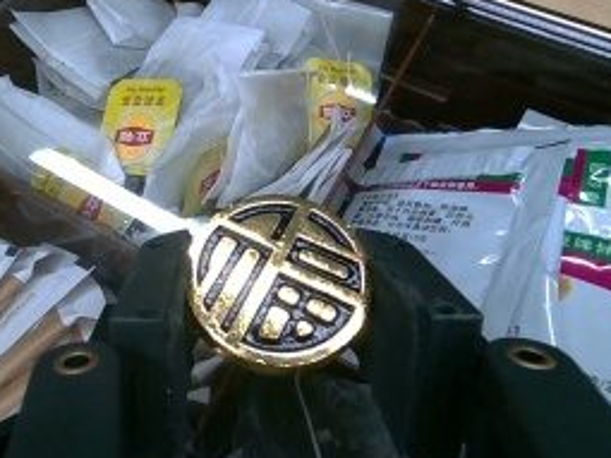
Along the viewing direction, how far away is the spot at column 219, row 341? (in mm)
82 millimetres
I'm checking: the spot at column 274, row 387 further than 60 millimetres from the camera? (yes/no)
Yes
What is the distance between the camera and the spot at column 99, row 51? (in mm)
170 millimetres
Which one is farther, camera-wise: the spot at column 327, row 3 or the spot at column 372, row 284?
The spot at column 327, row 3
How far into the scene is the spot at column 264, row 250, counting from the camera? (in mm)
91 millimetres
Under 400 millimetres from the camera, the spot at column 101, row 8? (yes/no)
Yes
